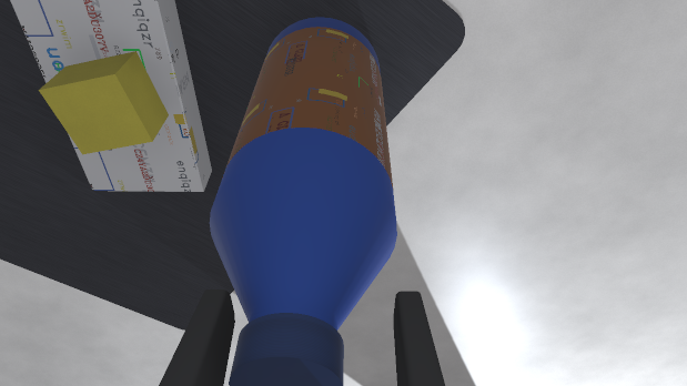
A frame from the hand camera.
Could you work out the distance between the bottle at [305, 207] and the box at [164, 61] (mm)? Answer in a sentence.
As the crow flies, the bottle at [305, 207] to the box at [164, 61] is 148 mm.
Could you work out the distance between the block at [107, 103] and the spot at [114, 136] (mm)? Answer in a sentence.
As the crow flies, the block at [107, 103] to the spot at [114, 136] is 19 mm.
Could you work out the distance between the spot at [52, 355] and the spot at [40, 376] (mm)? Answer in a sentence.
As the crow flies, the spot at [52, 355] to the spot at [40, 376] is 49 mm.
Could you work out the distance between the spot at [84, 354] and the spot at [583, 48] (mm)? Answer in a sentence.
As the crow flies, the spot at [84, 354] to the spot at [583, 48] is 498 mm.
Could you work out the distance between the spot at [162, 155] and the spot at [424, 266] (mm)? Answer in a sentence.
As the crow flies, the spot at [162, 155] to the spot at [424, 266] is 213 mm.
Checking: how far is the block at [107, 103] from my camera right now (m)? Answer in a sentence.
In this image, the depth of the block at [107, 103] is roughly 0.226 m.
